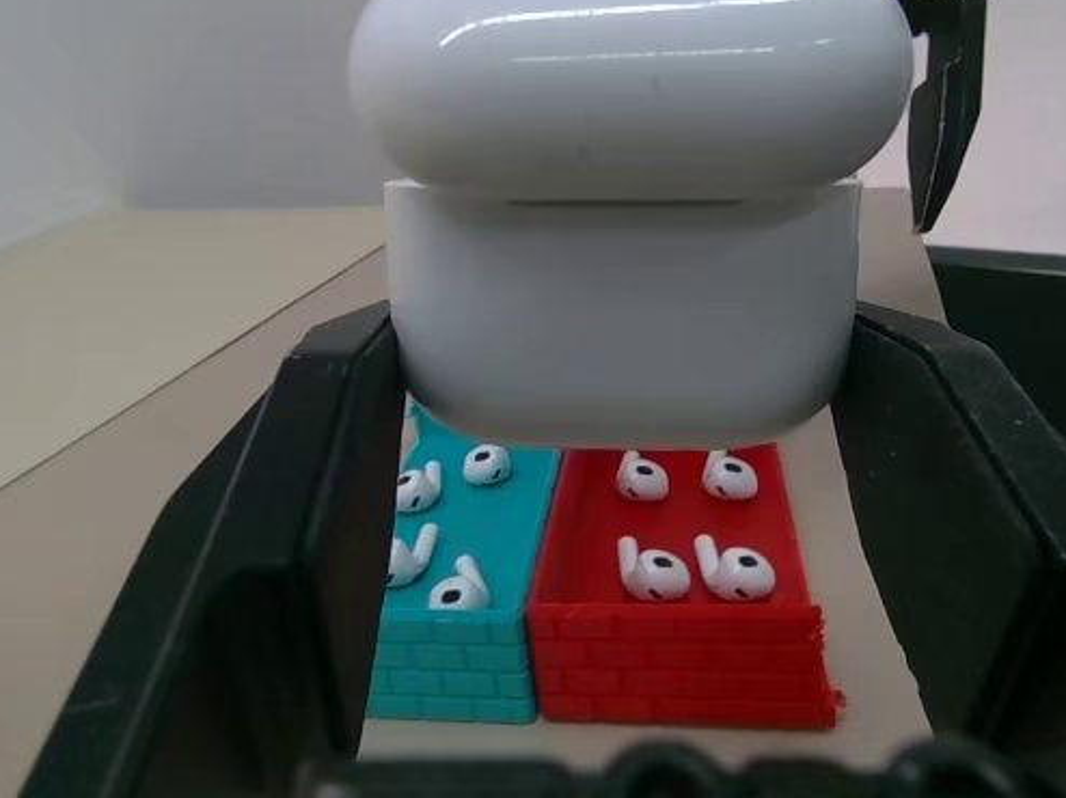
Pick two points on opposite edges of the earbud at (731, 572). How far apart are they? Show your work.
True size ≈ 2.1 cm
Opposite edges: (699, 562), (773, 585)
Size in pixels = √((773 − 699)² + (585 − 562)²) = 77 px
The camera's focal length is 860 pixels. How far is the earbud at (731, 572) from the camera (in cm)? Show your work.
Depth = focal length × true size / size in pixels = 860 × 2.1 / 77 = 23.5 cm
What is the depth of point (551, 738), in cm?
20.6
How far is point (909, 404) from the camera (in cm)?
7.6
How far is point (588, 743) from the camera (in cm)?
20.3
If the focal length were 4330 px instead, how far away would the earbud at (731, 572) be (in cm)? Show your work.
Depth = focal length × true size / size in pixels = 4330 × 2.1 / 77 = 118.1 cm
